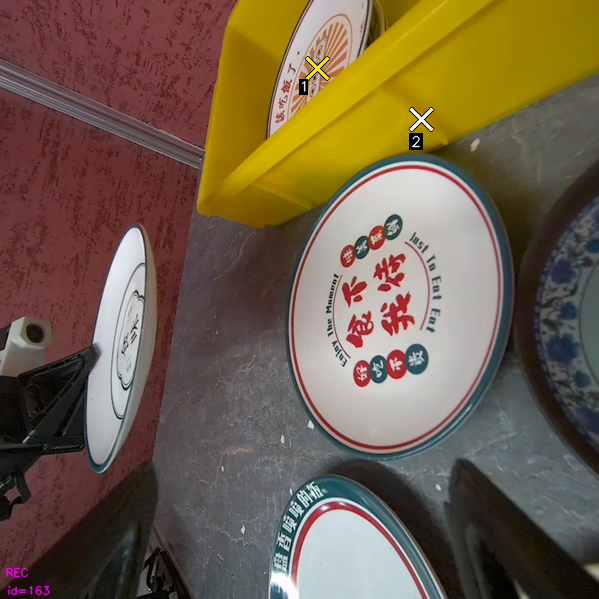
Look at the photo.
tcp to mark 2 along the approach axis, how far 6.5 in
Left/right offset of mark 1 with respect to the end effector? 1.0 in right
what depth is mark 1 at 13.5 in
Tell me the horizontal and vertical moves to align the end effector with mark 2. 3.1 in right, 3.3 in up
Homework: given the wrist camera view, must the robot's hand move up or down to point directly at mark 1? up
